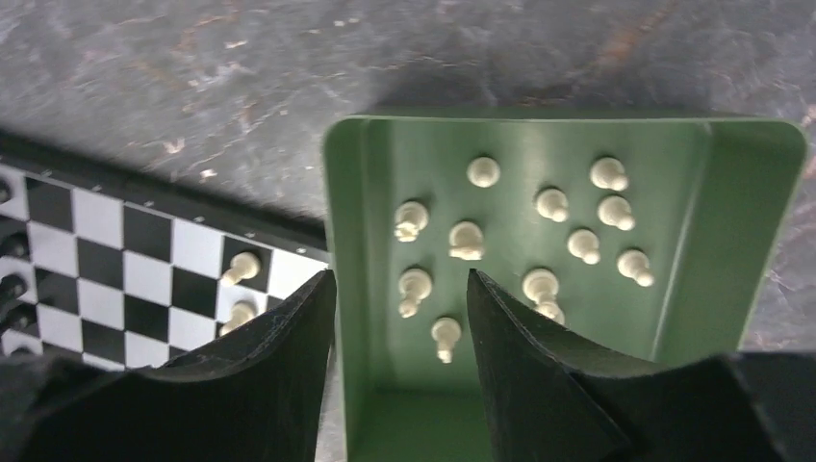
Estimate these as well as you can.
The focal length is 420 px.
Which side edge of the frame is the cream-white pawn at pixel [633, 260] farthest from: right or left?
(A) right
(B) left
(B)
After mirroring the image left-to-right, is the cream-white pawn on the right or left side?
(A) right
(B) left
(B)
